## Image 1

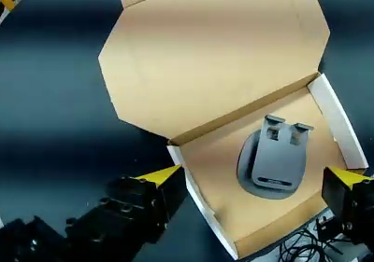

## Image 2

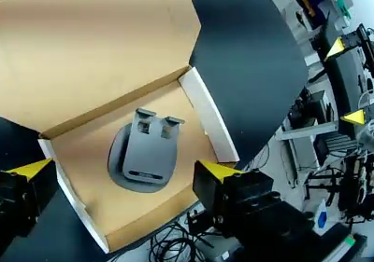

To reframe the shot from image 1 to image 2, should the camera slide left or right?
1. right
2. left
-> 1
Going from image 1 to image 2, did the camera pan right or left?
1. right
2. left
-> 1
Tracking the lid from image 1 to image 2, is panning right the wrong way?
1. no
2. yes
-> 2
